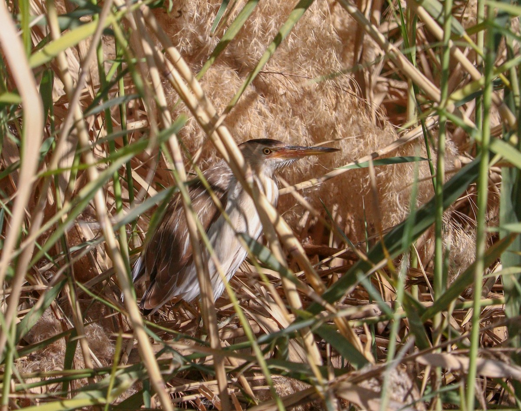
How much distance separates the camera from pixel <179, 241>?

About 55.8 centimetres.

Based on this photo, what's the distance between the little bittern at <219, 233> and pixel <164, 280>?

About 5.0 centimetres.

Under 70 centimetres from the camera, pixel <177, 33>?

Yep.

